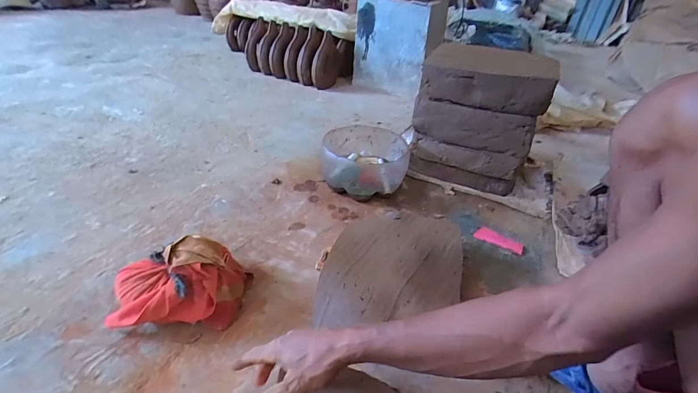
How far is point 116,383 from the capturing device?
0.517 m

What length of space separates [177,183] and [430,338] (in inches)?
31.44

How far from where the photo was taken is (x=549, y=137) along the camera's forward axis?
130.7cm

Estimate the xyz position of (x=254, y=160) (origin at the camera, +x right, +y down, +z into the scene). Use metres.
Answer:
(-0.288, -0.110, 1.074)

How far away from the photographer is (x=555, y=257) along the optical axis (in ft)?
2.613

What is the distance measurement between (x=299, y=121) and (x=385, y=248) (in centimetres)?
76.6

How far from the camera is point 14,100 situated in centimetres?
127.7

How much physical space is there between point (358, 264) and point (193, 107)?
3.422ft

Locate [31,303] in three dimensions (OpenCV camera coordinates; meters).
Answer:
(-0.550, 0.185, 0.610)

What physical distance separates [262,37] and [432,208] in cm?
133.2

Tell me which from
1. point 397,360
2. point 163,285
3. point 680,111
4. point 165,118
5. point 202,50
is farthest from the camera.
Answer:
point 202,50

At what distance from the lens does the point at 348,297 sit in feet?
1.955

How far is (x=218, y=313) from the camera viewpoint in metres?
0.588

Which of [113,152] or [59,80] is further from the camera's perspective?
[59,80]

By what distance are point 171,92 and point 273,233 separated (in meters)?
1.010

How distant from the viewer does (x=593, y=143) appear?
128.7 cm

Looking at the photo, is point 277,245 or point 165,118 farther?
point 165,118

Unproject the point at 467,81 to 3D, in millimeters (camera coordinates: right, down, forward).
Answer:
(276, -269, 824)

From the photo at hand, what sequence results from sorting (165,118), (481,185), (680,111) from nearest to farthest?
(680,111) < (481,185) < (165,118)

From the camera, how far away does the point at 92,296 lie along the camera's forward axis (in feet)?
2.058

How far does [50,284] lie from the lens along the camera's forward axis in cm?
64.5

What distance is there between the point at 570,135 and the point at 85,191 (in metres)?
1.589

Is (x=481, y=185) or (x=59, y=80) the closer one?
(x=481, y=185)
